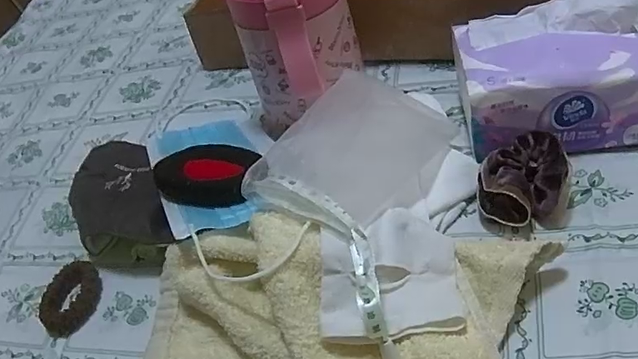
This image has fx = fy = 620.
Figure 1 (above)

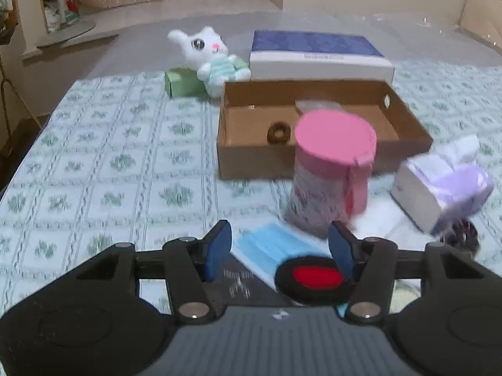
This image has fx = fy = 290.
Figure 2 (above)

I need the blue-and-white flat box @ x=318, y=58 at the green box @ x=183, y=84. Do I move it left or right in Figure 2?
left
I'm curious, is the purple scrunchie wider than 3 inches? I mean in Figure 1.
no
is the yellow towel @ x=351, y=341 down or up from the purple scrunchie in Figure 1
down
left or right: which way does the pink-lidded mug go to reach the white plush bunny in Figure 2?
left
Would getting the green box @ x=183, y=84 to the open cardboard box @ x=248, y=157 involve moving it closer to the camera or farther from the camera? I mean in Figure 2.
closer
